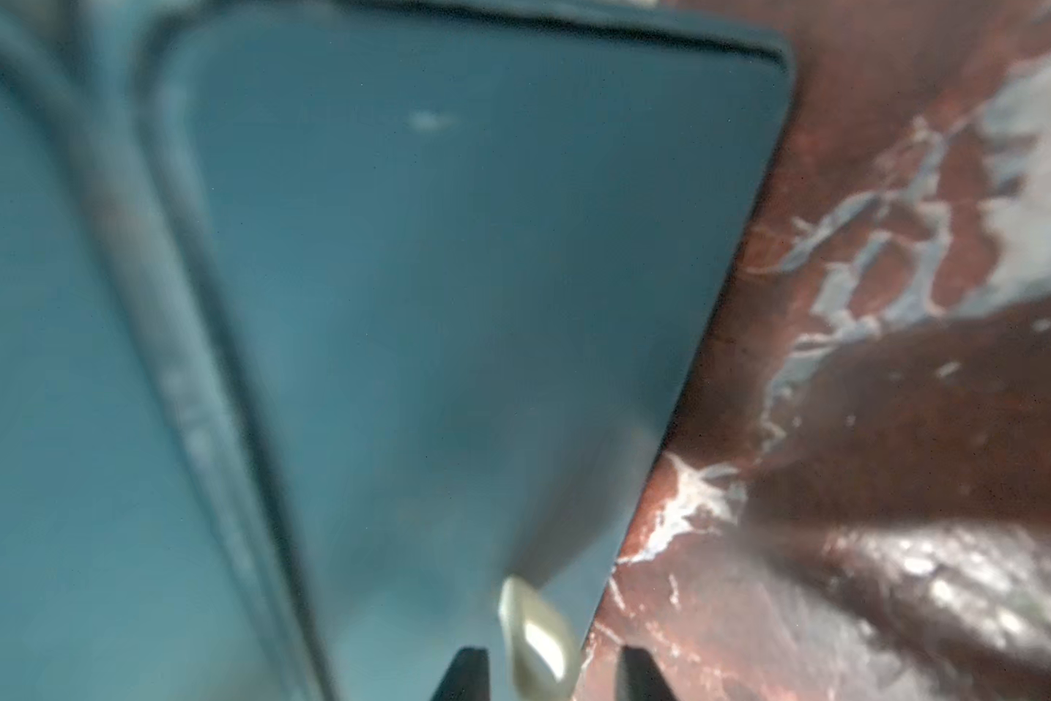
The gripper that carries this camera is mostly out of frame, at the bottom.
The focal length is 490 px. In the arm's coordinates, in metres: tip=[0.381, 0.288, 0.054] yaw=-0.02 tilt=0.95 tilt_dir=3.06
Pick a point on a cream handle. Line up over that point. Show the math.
Cream handle: at (536, 644)
Going straight down, the gripper lands at: (552, 672)
Error right in the picture ≈ -0.003 m
Error up in the picture ≈ 0.006 m
Picture right, in the arm's axes = (cos(yaw), sin(yaw)) = (cos(-0.02), sin(-0.02)) = (1.000, -0.020)
Picture up, in the arm's axes = (-sin(yaw), cos(yaw)) = (0.020, 1.000)
Move = error right × picture right + error up × picture up = -0.003 × (1.000, -0.020) + 0.006 × (0.020, 1.000) = (-0.003, 0.006) m
New position = tip + move = (0.381, 0.288) + (-0.003, 0.006) = (0.378, 0.294) m
Length of the move = √((-0.003)² + 0.006²) = 0.007 m
Lined up already (within 0.02 m)? 0.007 < 0.02, so yes
